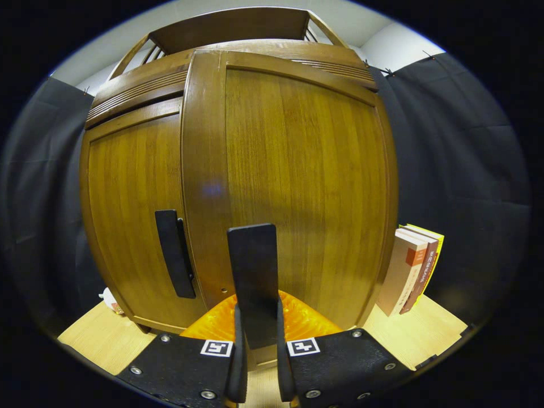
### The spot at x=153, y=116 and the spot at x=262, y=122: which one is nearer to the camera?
Out of the spot at x=153, y=116 and the spot at x=262, y=122, closest to the camera is the spot at x=262, y=122.

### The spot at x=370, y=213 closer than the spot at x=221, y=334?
No.

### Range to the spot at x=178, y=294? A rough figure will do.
The spot at x=178, y=294 sits 9 inches from the camera.

